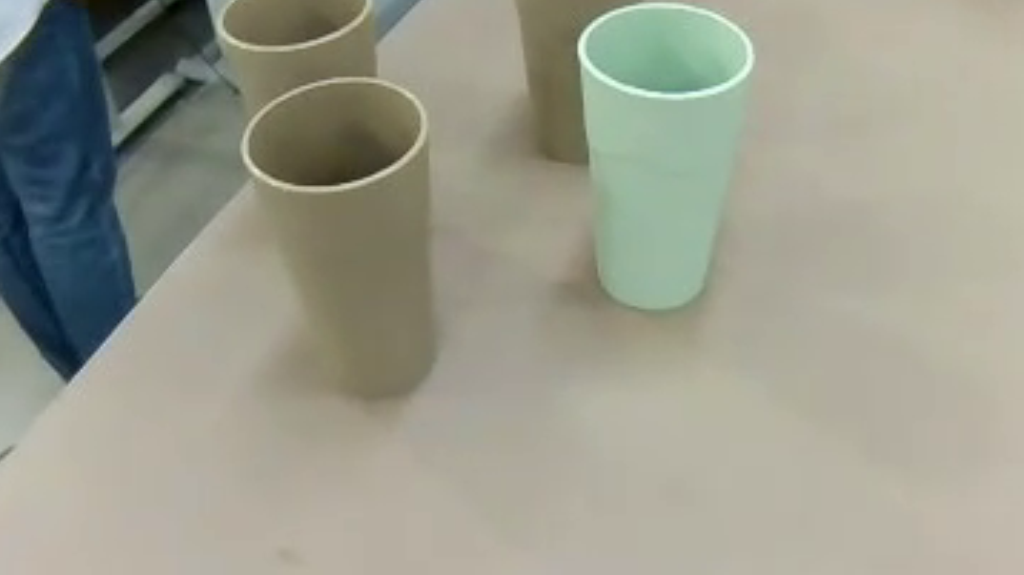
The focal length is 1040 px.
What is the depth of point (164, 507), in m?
0.537
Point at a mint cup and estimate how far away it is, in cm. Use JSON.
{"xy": [662, 187], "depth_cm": 52.4}
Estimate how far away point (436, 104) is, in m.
0.758
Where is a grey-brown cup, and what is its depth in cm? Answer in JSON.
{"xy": [336, 150], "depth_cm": 52.2}
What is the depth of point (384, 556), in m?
0.508
